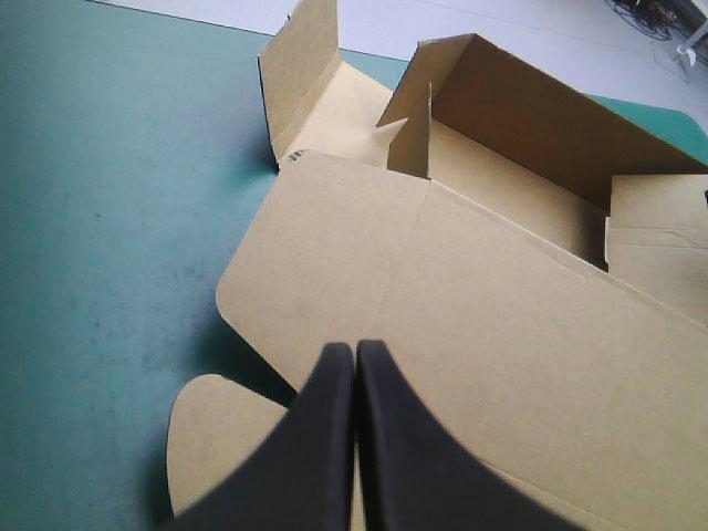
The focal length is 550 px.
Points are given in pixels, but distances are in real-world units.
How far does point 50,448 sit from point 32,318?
0.251 feet

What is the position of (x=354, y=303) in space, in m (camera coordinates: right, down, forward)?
(0.002, 0.035, 0.289)

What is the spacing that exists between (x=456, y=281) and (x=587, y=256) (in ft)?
0.99

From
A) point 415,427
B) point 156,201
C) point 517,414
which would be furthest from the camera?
point 156,201

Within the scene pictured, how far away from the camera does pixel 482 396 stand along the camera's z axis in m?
0.28

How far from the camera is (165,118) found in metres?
0.45

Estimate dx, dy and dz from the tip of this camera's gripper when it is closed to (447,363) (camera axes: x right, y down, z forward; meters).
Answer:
(0.048, 0.033, 0.162)

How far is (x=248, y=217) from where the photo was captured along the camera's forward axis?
16.78 inches

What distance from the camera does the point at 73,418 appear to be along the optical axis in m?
0.30

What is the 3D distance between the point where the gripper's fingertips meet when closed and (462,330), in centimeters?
17.8

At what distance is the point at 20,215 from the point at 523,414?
0.32 metres

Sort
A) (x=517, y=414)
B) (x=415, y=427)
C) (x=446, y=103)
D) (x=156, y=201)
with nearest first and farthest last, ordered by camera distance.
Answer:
(x=415, y=427), (x=517, y=414), (x=156, y=201), (x=446, y=103)

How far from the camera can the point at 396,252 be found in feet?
0.97

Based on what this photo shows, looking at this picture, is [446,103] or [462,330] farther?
[446,103]

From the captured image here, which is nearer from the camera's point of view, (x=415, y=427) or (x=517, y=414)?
(x=415, y=427)

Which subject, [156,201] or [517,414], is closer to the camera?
[517,414]

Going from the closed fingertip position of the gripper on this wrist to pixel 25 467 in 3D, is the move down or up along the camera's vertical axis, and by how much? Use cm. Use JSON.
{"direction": "down", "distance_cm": 8.5}

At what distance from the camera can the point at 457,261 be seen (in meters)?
0.30

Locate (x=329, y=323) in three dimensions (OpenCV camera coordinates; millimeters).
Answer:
(-11, 45, 287)

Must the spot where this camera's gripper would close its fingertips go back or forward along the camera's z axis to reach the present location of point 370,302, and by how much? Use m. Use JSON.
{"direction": "forward", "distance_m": 0.169}

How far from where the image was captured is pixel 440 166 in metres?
0.53

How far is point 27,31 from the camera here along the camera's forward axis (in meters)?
0.44

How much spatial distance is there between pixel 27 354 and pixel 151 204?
130 millimetres

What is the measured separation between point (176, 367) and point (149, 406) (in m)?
0.03

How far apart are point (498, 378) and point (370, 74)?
39.6 cm

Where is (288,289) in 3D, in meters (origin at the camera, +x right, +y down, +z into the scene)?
(-0.033, 0.027, 0.288)

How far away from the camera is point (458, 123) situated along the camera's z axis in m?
0.56
